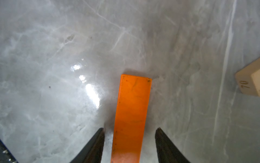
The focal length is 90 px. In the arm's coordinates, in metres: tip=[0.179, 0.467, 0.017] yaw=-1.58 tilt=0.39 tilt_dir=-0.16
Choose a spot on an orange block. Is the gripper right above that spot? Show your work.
Orange block: pixel (132, 112)
Going straight down, the gripper lands at: (130, 133)
Offset right in the image ≈ 0.002 m
Offset up in the image ≈ 0.024 m
Image right, in the arm's axes = (cos(yaw), sin(yaw)) = (cos(-1.58), sin(-1.58)) = (-0.009, -1.000)
Image up, in the arm's axes = (-sin(yaw), cos(yaw)) = (1.000, -0.009)
Move = offset right × image right + offset up × image up = 0.002 × (-0.009, -1.000) + 0.024 × (1.000, -0.009) = (0.024, -0.002) m
Goal = tip + move = (0.179, 0.467) + (0.024, -0.002) = (0.203, 0.465) m
Distance to move = √(0.024² + (-0.002)²) = 0.024 m
Lined up (within 0.02 m)? 0.024 ≥ 0.02, so no
